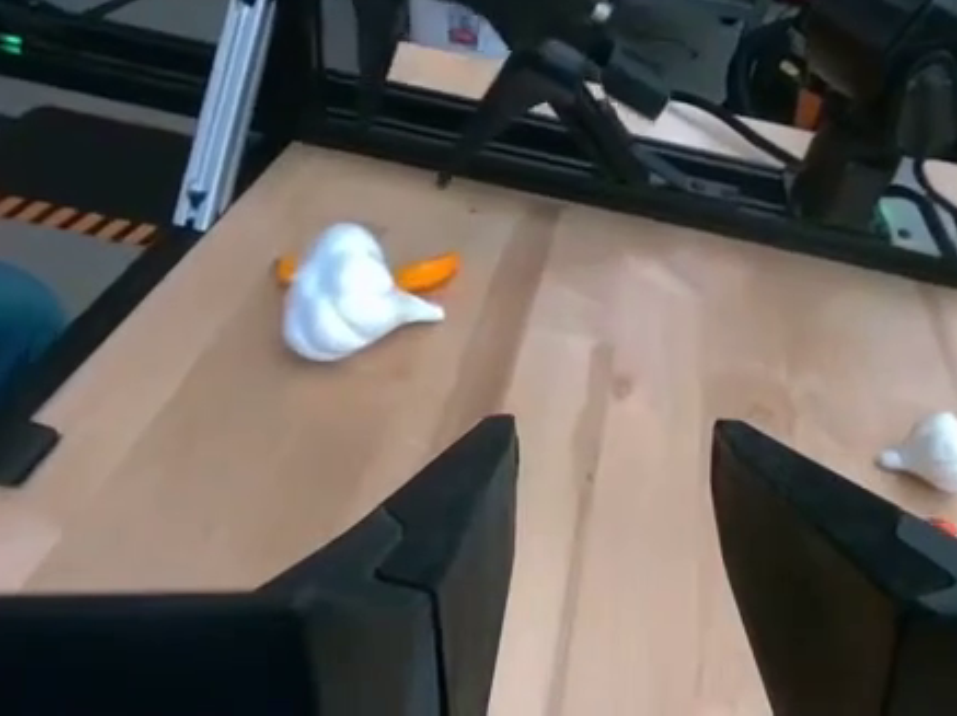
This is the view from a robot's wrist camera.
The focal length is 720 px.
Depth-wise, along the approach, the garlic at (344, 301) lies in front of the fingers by 8 in.
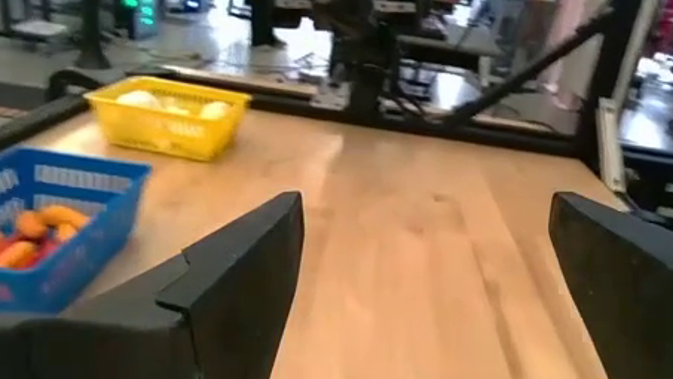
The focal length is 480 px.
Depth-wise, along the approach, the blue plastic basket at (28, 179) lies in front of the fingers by 10 in.
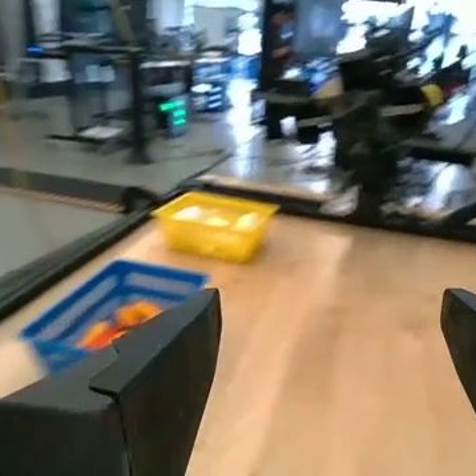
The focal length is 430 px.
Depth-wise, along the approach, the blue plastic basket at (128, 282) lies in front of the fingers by 13 in.
